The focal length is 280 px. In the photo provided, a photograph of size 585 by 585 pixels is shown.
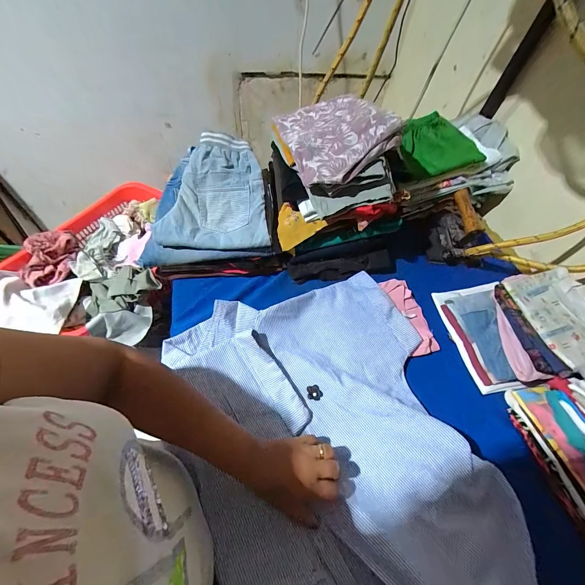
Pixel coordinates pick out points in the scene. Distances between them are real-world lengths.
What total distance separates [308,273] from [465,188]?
1.458ft

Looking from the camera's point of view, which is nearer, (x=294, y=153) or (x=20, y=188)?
(x=294, y=153)

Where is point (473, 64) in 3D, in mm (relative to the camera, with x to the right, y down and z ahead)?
(534, -675, 829)

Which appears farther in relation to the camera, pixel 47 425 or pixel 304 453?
pixel 304 453

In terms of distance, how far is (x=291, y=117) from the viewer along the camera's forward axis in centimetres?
60.2

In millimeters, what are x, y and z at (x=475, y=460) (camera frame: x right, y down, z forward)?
(251, 230, 383)

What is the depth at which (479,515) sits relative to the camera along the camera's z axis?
1.176 ft

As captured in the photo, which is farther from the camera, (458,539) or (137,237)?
(137,237)

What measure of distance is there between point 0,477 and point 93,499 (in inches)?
2.00

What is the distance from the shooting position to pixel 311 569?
1.113 feet

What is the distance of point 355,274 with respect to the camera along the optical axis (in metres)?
0.611

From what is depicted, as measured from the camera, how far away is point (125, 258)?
46.30 inches

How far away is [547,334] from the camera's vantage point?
0.443 metres

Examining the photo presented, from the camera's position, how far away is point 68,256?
0.974 metres

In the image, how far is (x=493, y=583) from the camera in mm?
322

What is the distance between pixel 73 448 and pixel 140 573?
0.086 meters

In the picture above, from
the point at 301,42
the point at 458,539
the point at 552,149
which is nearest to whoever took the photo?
the point at 458,539

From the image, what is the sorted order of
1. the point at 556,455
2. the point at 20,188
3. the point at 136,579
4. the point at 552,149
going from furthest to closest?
the point at 20,188 > the point at 552,149 > the point at 556,455 > the point at 136,579

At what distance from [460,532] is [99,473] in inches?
16.61

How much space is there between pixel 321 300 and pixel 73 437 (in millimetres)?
436

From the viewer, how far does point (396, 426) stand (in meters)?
0.435

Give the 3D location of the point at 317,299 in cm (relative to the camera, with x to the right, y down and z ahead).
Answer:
(5.1, 1.3, 56.4)

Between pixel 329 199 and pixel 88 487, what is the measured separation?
1.584 feet
